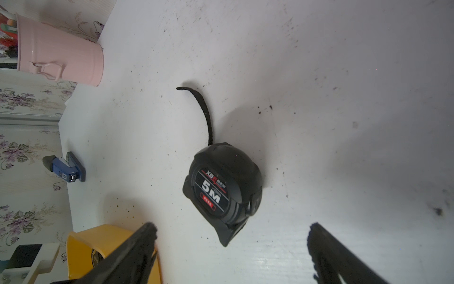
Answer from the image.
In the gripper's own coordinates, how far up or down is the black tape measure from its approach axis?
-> Up by 0.4 centimeters
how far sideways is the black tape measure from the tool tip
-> Left by 0.5 centimeters
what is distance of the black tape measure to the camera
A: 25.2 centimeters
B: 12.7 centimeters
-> B
